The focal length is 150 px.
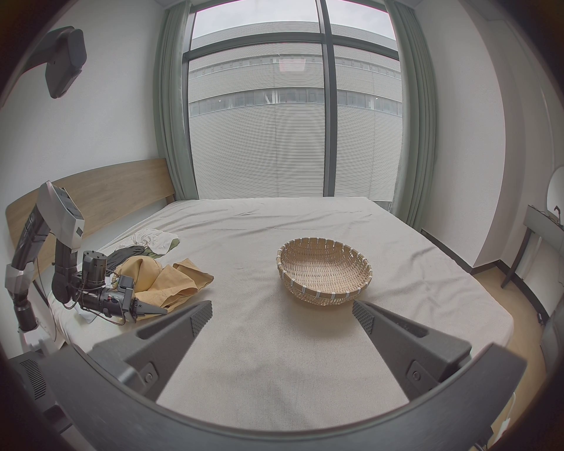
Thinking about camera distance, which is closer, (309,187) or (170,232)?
(170,232)

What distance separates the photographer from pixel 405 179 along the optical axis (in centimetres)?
116.1

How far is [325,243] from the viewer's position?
0.538m

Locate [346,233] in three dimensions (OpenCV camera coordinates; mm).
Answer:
(313, 37, 708)

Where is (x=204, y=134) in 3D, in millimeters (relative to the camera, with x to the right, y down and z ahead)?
(-778, -925, 1296)

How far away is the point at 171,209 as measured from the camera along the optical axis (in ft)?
3.795

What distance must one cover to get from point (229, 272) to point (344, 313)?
1.235 ft

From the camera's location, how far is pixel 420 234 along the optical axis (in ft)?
2.144

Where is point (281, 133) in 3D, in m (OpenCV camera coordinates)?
(-0.003, -0.862, 1.294)

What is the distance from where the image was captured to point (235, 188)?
1.499 m

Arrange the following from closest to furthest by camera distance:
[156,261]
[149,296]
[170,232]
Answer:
[149,296] → [156,261] → [170,232]

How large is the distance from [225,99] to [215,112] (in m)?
0.159

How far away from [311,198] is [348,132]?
0.693 meters

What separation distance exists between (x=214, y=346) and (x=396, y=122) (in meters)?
1.946

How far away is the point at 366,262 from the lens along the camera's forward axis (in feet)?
1.299

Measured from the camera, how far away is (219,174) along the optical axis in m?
1.450

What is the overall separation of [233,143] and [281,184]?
625mm

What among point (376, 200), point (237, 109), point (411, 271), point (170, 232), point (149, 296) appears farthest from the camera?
point (376, 200)

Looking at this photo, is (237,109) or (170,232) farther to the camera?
(237,109)

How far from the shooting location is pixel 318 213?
95.8 centimetres

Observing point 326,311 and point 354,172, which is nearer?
point 326,311

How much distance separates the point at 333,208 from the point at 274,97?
3.817ft

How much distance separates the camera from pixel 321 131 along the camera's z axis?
1.276 metres
